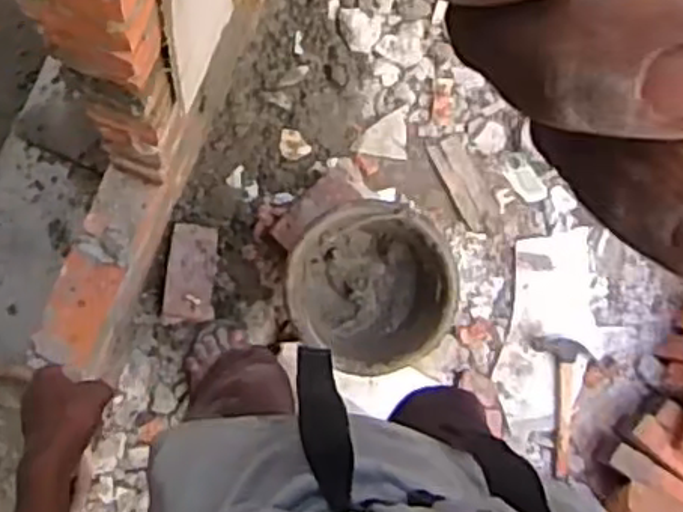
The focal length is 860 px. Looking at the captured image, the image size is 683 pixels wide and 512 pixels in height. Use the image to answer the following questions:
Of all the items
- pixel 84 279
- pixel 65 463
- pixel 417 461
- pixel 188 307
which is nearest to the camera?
pixel 417 461

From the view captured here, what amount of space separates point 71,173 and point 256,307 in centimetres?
68.2

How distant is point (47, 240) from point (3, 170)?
0.619 ft

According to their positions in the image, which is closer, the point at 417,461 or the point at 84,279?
the point at 417,461

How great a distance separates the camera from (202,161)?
1.448 meters

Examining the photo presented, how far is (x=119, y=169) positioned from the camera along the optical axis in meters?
1.170

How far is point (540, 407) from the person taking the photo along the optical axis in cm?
156.8

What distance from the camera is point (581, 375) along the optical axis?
1563 millimetres

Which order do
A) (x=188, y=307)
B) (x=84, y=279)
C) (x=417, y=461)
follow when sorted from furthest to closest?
1. (x=188, y=307)
2. (x=84, y=279)
3. (x=417, y=461)

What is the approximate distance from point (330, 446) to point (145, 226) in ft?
2.490

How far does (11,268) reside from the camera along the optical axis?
6.154ft

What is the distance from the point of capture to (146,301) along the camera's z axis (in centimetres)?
144.9

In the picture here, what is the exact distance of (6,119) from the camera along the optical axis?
1848 millimetres

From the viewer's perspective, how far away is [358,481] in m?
0.554

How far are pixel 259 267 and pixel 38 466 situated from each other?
88.1 cm

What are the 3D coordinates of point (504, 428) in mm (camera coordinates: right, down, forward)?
(264, 287, 1551)

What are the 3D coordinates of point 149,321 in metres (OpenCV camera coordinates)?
(-0.331, 0.113, 1.461)

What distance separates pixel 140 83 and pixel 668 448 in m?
1.170

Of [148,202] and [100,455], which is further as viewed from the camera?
[100,455]

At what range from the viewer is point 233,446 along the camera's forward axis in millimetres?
652

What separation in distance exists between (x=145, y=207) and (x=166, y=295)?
27.6 centimetres

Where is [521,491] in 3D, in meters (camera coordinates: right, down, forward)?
(0.105, 0.142, 0.564)
